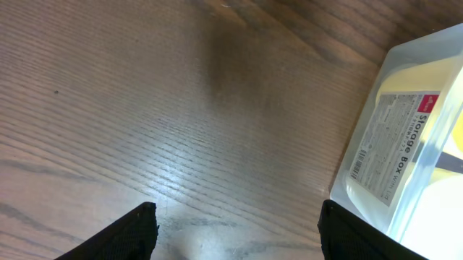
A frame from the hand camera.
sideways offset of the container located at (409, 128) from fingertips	right 11.8 centimeters
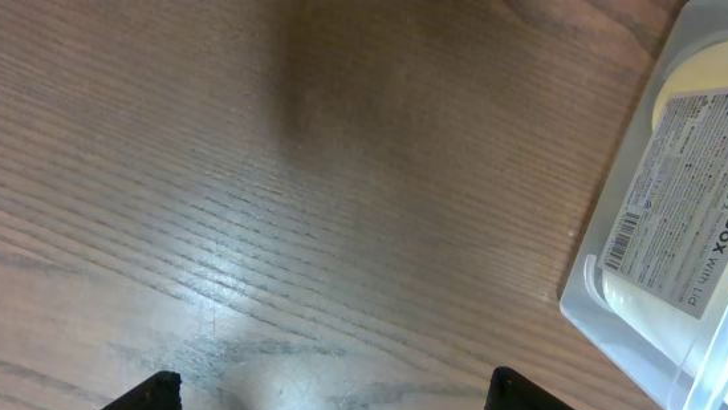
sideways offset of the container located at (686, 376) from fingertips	right 12.5 centimeters
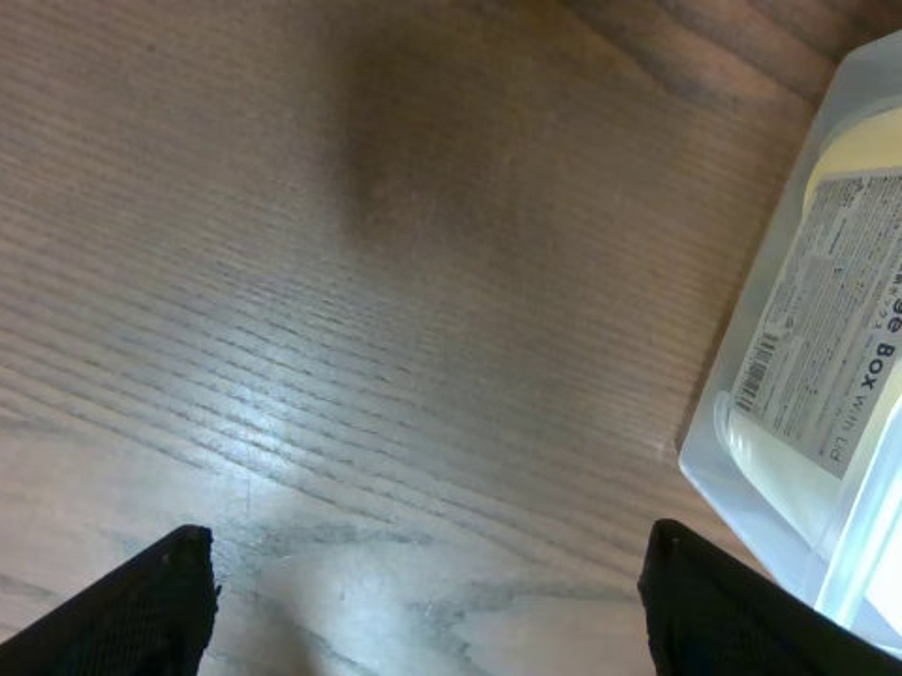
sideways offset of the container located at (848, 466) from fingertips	right 10.4 centimeters
